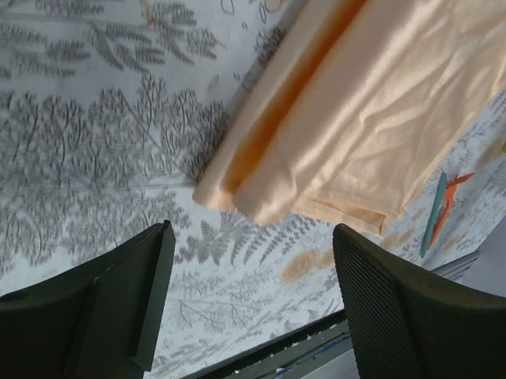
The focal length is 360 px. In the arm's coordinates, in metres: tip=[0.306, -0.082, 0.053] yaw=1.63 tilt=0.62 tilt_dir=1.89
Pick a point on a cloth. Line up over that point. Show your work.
Cloth: at (346, 104)
Spot straight below the gripper: (206, 177)
Error right in the image ≈ 0.056 m
Error up in the image ≈ 0.035 m
Image right, in the arm's axes = (cos(yaw), sin(yaw)) = (cos(1.63), sin(1.63)) = (-0.059, 0.998)
Image up, in the arm's axes = (-sin(yaw), cos(yaw)) = (-0.998, -0.059)
Move = error right × image right + error up × image up = 0.056 × (-0.059, 0.998) + 0.035 × (-0.998, -0.059) = (-0.038, 0.054) m
New position = tip + move = (0.306, -0.082) + (-0.038, 0.054) = (0.268, -0.028) m
Distance to move = √((-0.038)² + 0.054²) = 0.066 m
Already lined up (within 0.02 m)? 0.066 ≥ 0.02, so no
